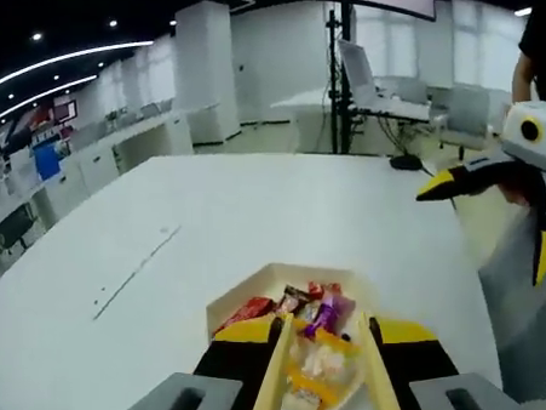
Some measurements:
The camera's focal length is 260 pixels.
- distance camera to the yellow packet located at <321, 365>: 21 cm
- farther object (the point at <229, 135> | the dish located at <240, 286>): the point at <229, 135>
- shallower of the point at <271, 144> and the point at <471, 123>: the point at <471, 123>
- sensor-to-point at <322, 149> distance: 229 cm
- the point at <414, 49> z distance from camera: 341 cm
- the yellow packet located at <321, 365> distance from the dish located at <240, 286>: 15 cm
